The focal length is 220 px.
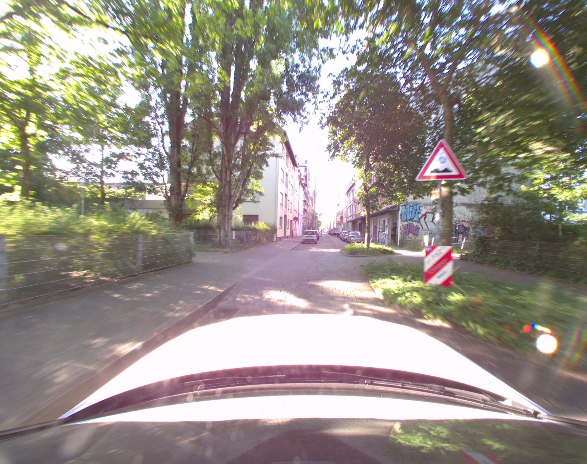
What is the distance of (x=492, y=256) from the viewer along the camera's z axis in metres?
9.58

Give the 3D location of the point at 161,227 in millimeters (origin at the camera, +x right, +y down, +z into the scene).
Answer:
(-4295, -112, 6940)

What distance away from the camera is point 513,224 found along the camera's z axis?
9.68m

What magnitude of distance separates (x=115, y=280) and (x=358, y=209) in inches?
1689

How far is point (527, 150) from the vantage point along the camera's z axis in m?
3.50

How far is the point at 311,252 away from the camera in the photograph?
45.5 ft

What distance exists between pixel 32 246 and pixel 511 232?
15.2 metres

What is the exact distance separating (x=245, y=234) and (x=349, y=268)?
27.5 feet

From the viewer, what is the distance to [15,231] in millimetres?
3483

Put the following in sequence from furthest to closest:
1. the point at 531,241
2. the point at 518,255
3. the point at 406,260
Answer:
the point at 518,255 > the point at 531,241 > the point at 406,260

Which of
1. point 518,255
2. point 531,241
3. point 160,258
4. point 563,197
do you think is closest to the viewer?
point 160,258

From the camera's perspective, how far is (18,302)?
3.46 m

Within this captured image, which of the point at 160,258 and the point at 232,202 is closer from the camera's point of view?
the point at 160,258

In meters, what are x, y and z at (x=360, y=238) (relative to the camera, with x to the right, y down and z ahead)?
(7.23, 0.87, 25.35)

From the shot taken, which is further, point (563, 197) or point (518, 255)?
point (563, 197)

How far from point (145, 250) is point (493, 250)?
1380cm

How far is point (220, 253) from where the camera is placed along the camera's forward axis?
37.4ft

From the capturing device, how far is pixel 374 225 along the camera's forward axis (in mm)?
30830

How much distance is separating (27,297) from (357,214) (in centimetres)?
4483

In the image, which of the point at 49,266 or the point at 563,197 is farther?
the point at 563,197

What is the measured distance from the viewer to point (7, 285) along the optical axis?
3316 mm

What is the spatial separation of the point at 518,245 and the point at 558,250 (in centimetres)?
208

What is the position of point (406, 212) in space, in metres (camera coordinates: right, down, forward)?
(10.11, -1.68, 20.34)
